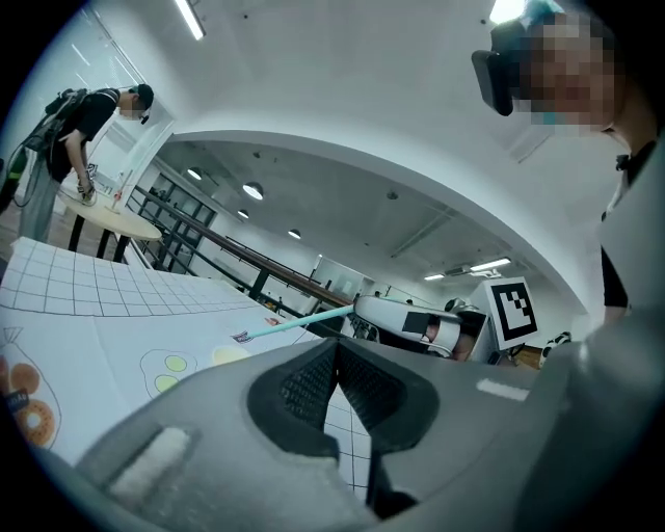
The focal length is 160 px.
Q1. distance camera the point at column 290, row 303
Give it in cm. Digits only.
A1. 590

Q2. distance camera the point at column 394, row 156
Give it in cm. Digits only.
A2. 114

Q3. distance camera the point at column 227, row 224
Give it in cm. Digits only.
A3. 606

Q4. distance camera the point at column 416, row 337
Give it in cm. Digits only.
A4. 13

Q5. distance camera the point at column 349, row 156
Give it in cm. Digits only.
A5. 126

